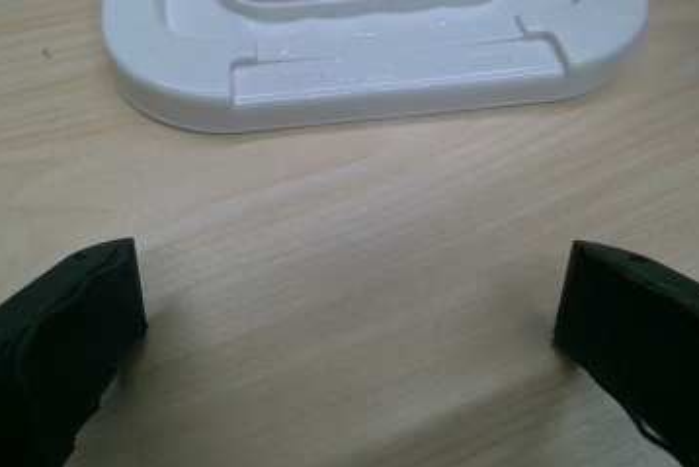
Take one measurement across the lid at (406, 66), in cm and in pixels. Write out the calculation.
Real size ≈ 14.6 cm
Edge pixels: (112, 66), (621, 66)
Apparent size = 621 - 112 = 509 px
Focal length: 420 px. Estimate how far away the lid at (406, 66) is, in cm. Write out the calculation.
Depth = focal length * real size / apparent size = 420 * 14.6 / 509 = 12.0 cm
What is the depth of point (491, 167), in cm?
11.6
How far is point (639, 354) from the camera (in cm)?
6.4
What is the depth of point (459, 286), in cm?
10.1
